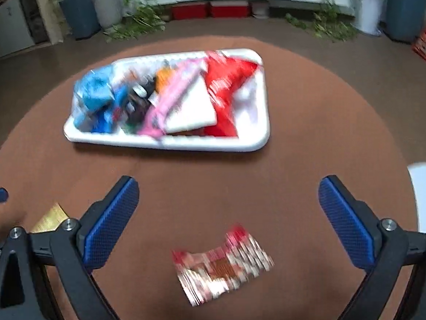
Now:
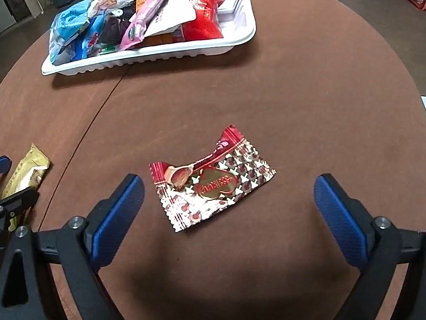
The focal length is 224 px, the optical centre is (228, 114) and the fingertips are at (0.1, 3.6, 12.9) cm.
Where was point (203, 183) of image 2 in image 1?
[214, 268]
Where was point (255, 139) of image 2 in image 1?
[260, 235]
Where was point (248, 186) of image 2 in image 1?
[251, 275]
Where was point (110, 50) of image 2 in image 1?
[132, 131]
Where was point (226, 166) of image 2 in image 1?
[233, 258]
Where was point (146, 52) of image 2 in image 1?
[167, 142]
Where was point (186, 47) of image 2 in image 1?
[204, 145]
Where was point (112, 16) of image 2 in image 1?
[135, 94]
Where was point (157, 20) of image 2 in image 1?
[176, 111]
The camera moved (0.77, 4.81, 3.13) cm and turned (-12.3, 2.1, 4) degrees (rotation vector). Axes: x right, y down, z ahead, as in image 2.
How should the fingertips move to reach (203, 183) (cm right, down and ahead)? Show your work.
Match in image 1: (214, 268)
Lens distortion: too large to triangulate
Depth ≈ 14.1 cm
Right of the camera ≈ -1.6 cm
Down from the camera ≈ 4.6 cm
Offset = (right, down, depth) − fingertips = (-1.6, 4.6, 14.1) − (0.1, 3.6, 12.9) = (-1.7, 1.0, 1.2) cm
Between the fingers? maybe
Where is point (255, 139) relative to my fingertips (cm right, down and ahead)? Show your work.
Match in image 1: (260, 235)
Lens distortion: too large to triangulate
Depth ≈ 17.5 cm
Right of the camera = (x − centre x) × depth ÷ focal length = (255 − 228) × 17.5 ÷ 224 = 2.1 cm
Down from the camera = (y − centre y) × depth ÷ focal length = (139 − 114) × 17.5 ÷ 224 = 2.0 cm
Offset = (right, down, depth) − fingertips = (2.1, 2.0, 17.5) − (0.1, 3.6, 12.9) = (2.0, -1.6, 4.6) cm
Between the fingers? no
